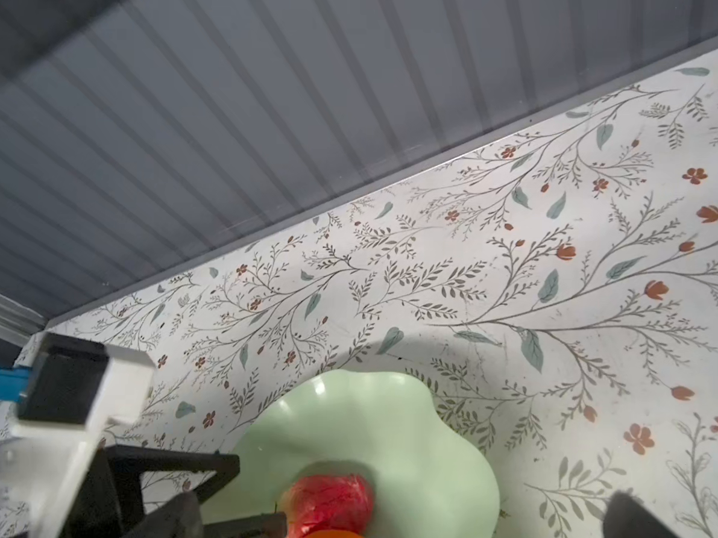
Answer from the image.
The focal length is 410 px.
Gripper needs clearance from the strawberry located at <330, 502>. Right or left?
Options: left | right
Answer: right
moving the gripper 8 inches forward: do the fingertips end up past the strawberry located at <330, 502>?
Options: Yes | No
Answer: Yes
